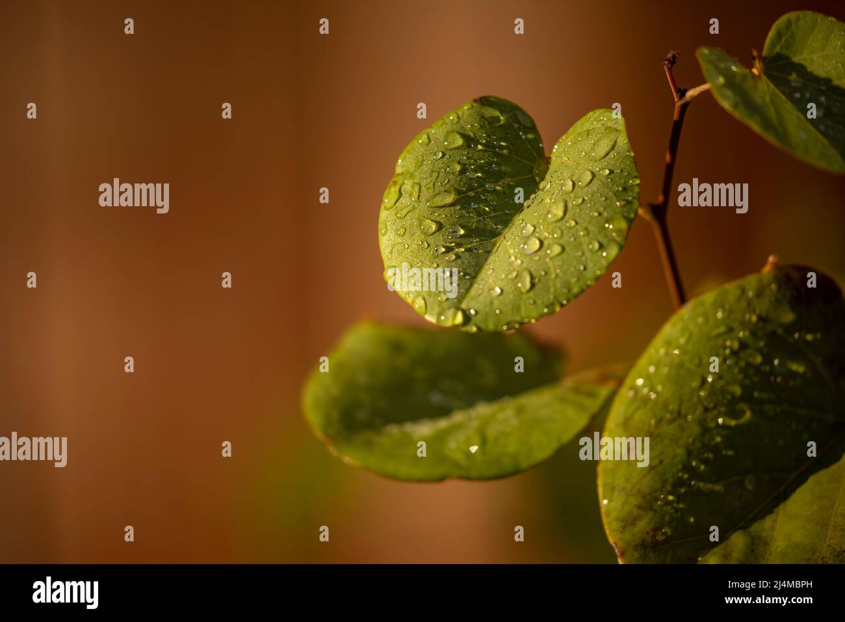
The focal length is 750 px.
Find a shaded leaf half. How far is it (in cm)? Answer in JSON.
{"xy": [448, 402], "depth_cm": 17.1}
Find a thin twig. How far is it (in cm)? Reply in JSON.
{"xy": [665, 188], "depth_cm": 12.9}
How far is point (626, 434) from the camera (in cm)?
12.3
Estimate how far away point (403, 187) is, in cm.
11.4
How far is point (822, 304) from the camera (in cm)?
12.4
